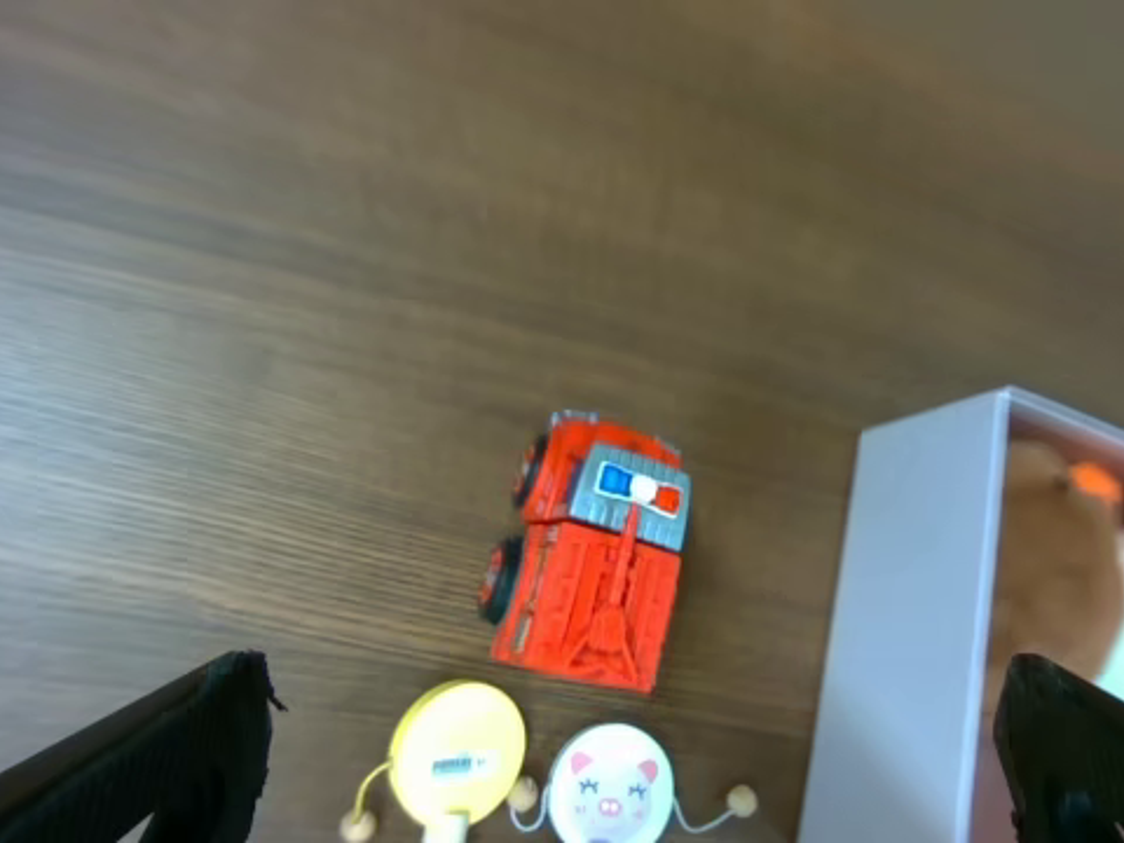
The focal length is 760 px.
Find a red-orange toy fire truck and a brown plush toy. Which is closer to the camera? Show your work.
Red-orange toy fire truck: at (581, 577), depth ≈ 24.2 cm
Brown plush toy: at (1061, 577), depth ≈ 28.2 cm
Compare the depths: 24.2 < 28.2
Answer: red-orange toy fire truck
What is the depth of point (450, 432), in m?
0.306
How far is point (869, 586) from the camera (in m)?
0.328
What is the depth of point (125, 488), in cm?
26.3
